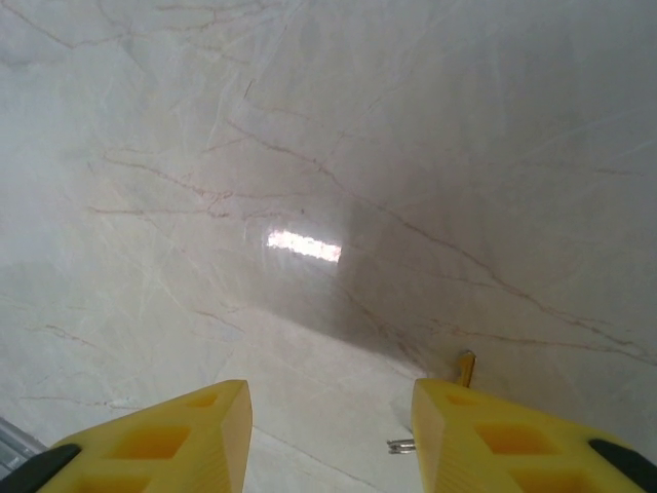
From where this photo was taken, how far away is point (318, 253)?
0.101m.
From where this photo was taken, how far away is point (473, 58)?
0.072m.
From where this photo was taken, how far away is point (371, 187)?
0.089m.
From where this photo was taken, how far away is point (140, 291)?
0.139m.
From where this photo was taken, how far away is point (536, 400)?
0.088m.
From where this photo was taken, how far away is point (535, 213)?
0.076m.
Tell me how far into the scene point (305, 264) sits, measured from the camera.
0.104m.
